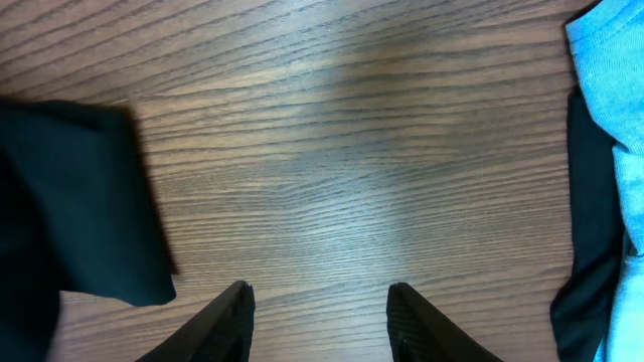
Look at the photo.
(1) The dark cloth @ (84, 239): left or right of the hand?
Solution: left
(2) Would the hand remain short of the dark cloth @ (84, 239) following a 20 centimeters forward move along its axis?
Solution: no
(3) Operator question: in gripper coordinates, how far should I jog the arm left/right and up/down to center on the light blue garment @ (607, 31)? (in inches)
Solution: right: 5.2 inches, up: 2.8 inches
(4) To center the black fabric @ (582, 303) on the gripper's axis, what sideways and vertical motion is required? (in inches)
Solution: right: 7.1 inches, down: 3.9 inches
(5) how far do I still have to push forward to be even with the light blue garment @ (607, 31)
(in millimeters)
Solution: approx. 92 millimeters
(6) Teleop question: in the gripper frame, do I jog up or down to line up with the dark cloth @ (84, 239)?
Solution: down
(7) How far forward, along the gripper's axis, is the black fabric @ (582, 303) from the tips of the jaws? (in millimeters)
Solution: approx. 97 millimeters
